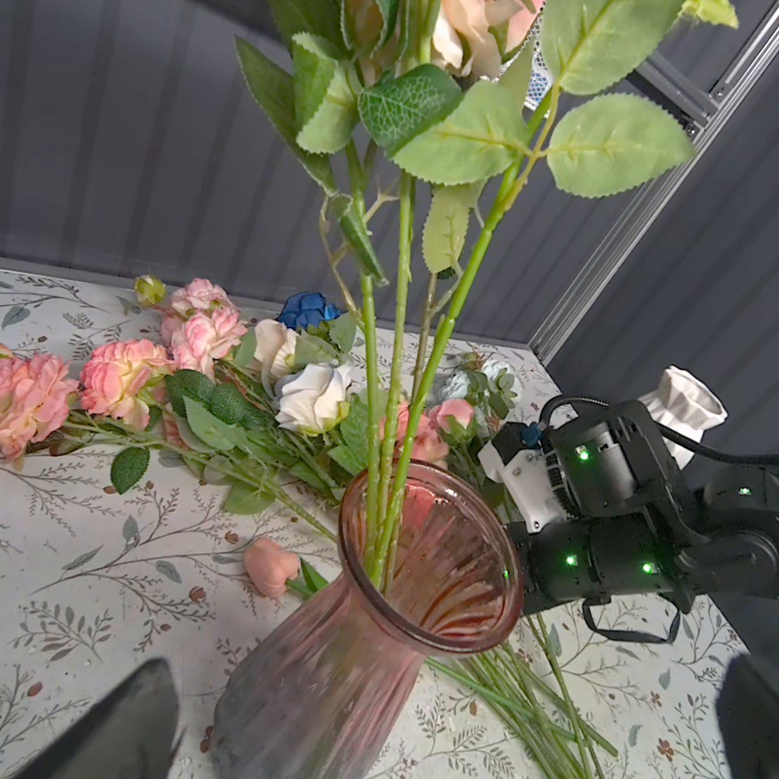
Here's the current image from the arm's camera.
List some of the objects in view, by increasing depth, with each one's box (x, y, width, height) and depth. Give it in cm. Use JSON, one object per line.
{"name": "pink artificial rose", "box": [244, 537, 57, 62], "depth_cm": 42.1}
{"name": "pink artificial rose", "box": [81, 340, 91, 90], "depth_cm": 43.2}
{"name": "white artificial rose", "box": [277, 362, 76, 72], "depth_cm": 47.3}
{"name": "pink artificial rose", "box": [162, 305, 85, 73], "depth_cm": 47.4}
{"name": "white artificial rose", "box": [254, 319, 44, 75], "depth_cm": 52.9}
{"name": "pink artificial rose", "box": [168, 278, 62, 40], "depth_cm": 53.7}
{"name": "blue artificial flower", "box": [278, 292, 66, 38], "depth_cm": 57.1}

